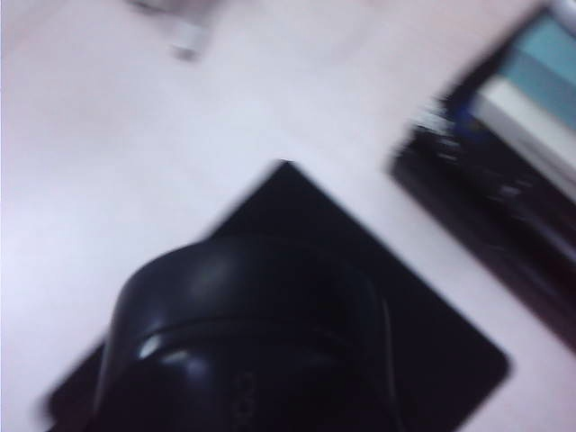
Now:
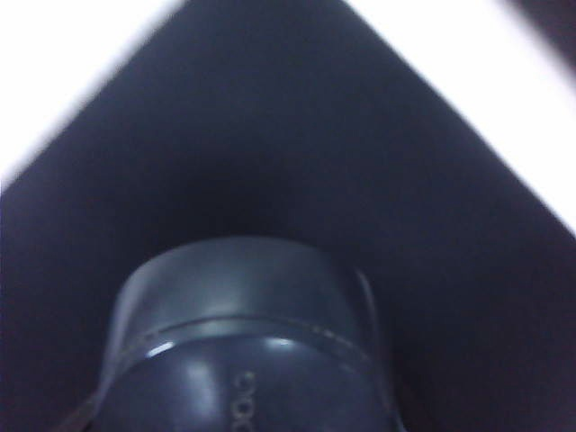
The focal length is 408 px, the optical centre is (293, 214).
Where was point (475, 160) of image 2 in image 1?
[383, 258]
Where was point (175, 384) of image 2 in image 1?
moved
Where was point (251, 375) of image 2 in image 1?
moved
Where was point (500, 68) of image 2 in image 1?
[393, 212]
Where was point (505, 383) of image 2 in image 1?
[410, 382]
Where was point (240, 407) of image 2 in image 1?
moved
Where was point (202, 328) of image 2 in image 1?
moved
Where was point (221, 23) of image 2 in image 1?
[256, 199]
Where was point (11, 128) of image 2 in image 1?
[158, 253]
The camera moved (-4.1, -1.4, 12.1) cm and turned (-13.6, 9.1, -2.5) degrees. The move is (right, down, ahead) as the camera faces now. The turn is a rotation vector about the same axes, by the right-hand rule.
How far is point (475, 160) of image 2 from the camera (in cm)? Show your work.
Same point in image 1: (383, 258)
Lens distortion: small
With the camera's turn undone = (383, 258) rotated by (13.6, -9.1, 2.5) degrees = (317, 163)
Shift in x = 317 - 475 = -158 px
Pixels from centre = 317 - 293 = 24 px
Depth = (focal length * move right - pixels from centre * move ahead) / shift = (408 * (-4.1) - 24 * 12.1) / (-158) = (-1672.8 - 290.4) / (-158) = -1963.2 / (-158) = 12.4 cm
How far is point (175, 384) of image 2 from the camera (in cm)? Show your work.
Same point in image 1: it moved, so can't triangulate
Depth by eye: about 7.1 cm
